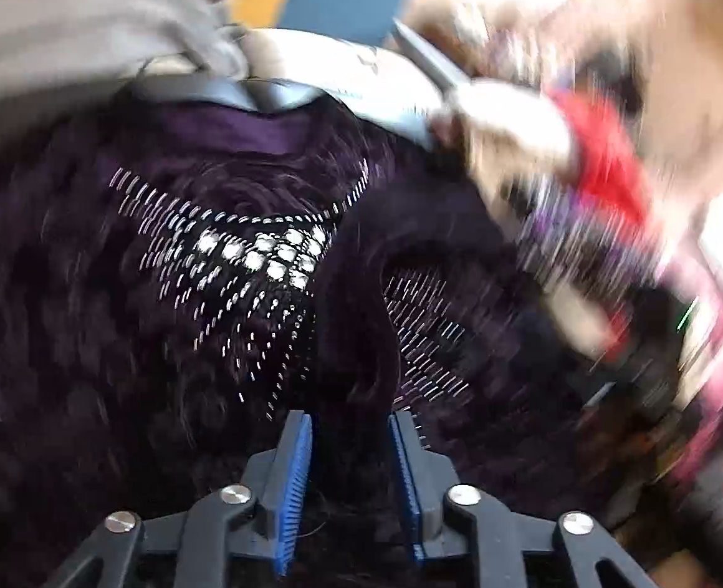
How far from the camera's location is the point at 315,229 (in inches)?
10.76

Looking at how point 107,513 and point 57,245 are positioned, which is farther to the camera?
point 57,245

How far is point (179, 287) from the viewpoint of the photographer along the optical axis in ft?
0.68

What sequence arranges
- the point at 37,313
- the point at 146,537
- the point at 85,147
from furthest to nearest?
the point at 85,147, the point at 37,313, the point at 146,537

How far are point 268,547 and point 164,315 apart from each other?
0.539 ft

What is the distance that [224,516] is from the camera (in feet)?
0.21

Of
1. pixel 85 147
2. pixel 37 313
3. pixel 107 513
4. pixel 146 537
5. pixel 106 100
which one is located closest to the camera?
pixel 146 537

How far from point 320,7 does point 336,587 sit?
1027 mm

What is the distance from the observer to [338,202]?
0.30 metres

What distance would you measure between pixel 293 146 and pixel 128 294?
197mm

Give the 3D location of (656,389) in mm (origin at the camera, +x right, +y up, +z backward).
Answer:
(209, -63, -205)

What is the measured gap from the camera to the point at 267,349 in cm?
21.3

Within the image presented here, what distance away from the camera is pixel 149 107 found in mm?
253

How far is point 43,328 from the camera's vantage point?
0.15m

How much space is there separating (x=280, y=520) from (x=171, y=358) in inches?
5.62

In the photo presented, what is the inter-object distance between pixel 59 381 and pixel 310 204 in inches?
8.35

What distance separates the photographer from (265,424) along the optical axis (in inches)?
7.49

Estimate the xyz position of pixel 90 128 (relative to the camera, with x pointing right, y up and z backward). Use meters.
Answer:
(-0.205, 0.130, -0.219)

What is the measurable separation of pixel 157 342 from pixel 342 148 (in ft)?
0.80

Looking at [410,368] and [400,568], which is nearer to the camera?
[400,568]

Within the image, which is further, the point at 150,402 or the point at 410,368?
the point at 410,368

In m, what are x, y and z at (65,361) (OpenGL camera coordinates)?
(-0.150, -0.032, -0.150)

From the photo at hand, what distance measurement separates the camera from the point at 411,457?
93 millimetres
